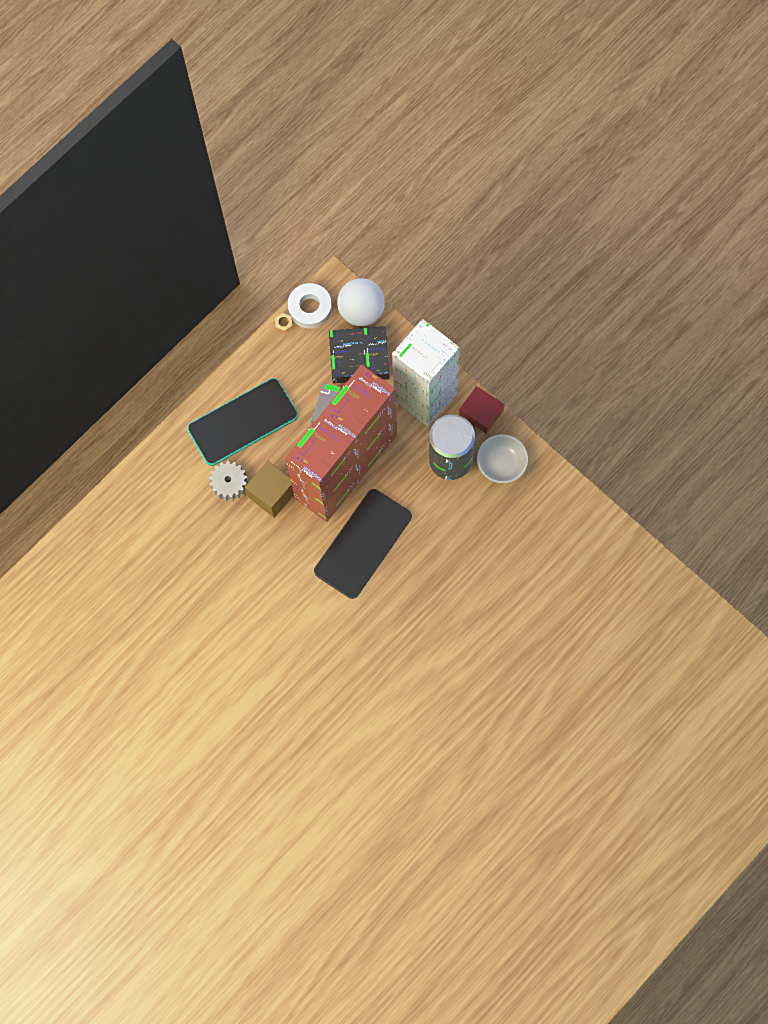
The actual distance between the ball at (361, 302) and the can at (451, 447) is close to 1 foot.
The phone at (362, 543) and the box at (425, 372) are 1 foot apart.
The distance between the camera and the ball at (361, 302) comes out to 9 feet.
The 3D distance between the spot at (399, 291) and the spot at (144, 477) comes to 3 feet.
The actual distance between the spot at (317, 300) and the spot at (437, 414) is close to 1 foot.
